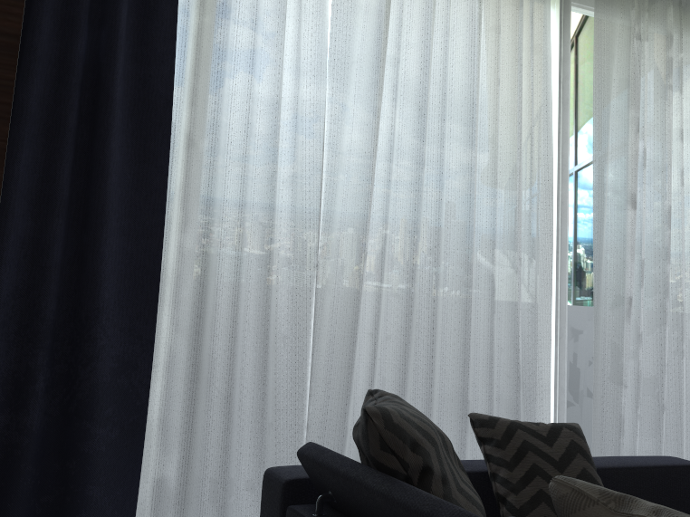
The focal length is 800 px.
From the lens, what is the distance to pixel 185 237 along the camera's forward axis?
284 cm

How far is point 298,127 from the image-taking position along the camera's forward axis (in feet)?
9.81

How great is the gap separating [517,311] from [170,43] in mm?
1753

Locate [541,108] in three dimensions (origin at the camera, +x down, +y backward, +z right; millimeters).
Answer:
(-666, -3513, 869)

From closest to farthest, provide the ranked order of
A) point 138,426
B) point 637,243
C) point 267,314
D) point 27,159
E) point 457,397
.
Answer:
1. point 27,159
2. point 138,426
3. point 267,314
4. point 457,397
5. point 637,243

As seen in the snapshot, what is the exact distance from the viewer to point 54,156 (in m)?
2.55

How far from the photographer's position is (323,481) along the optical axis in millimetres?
2125

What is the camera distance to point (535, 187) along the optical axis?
138 inches

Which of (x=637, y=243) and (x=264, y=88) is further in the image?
(x=637, y=243)

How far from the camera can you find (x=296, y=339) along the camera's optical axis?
9.76 ft

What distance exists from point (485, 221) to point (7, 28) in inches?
102

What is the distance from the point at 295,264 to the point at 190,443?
719 millimetres

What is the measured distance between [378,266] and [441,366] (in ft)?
1.65

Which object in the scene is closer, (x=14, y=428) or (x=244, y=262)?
(x=14, y=428)

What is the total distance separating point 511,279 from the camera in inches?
133

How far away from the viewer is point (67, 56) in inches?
101

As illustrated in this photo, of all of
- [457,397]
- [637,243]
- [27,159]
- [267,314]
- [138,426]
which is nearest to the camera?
[27,159]

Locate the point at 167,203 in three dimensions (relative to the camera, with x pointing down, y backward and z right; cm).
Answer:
(-19, -277, -62)

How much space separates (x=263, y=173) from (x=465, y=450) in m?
1.35

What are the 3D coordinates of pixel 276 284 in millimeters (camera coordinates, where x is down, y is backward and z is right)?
(95, -2982, -254)

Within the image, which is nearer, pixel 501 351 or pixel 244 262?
pixel 244 262

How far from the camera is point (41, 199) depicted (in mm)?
2543

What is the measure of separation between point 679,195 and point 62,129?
2.77 m
